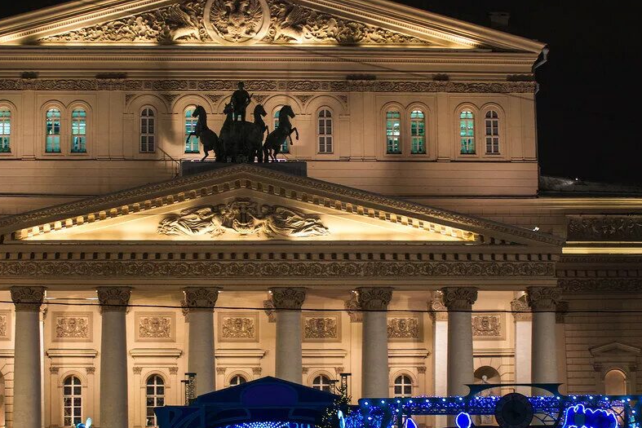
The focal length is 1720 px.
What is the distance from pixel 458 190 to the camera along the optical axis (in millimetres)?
69833

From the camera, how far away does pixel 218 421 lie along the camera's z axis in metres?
48.6

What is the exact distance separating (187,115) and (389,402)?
31.9 m

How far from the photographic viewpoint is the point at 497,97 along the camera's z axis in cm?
7027

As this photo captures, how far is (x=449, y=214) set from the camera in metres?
62.2

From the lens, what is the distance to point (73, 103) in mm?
68871

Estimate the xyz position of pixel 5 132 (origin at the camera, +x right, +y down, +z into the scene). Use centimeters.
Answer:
(-1269, -328, 6877)

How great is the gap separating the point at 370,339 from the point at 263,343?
22.8ft

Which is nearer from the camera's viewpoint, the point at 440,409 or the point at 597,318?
the point at 440,409

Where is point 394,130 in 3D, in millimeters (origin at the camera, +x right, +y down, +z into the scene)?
(2992, -3425, 70191)

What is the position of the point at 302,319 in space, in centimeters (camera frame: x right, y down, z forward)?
(-72, 406, 6562)

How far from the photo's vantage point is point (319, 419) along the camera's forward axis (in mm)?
47905

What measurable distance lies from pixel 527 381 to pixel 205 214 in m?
13.8

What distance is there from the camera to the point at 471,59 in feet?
229

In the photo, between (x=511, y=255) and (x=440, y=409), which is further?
(x=511, y=255)

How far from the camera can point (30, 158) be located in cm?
6859

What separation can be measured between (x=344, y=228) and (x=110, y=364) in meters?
9.83

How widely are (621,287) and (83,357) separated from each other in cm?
2167

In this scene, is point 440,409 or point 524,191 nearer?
point 440,409

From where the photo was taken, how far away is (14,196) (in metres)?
67.9

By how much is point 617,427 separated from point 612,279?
29.0 metres
